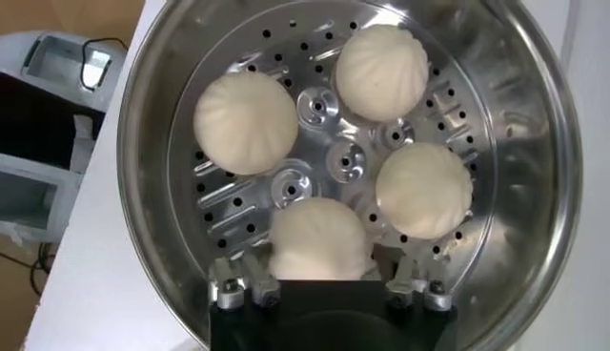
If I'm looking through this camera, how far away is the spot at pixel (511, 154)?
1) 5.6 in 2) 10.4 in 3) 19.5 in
2
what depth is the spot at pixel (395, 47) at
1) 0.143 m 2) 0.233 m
2
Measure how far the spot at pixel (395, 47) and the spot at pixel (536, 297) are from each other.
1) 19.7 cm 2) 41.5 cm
1
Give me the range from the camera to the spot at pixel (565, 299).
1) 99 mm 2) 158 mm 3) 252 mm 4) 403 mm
4
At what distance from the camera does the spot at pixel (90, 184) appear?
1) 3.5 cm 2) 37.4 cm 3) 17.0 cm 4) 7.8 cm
2
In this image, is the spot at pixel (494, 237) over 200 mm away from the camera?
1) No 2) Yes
2
